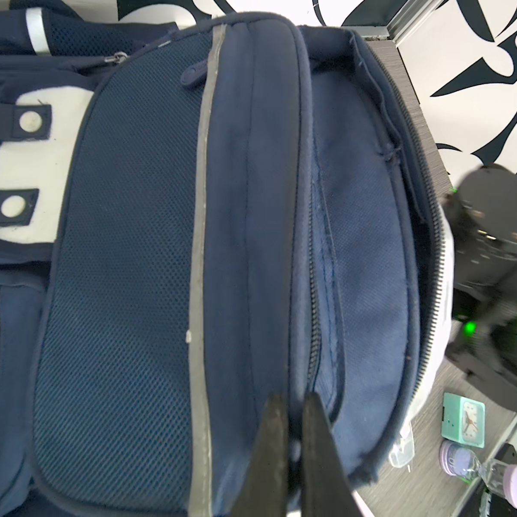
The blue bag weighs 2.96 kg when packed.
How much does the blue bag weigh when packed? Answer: The blue bag weighs 2.96 kg when packed.
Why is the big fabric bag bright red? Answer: The bag isn't red; it is navy blue.
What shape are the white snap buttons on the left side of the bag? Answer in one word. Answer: Round
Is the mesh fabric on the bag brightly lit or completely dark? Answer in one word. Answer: Bright
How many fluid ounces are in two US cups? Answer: Two US cups hold 16 US fluid ounces.
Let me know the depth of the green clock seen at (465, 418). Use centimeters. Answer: Estimated at 43.3cm.
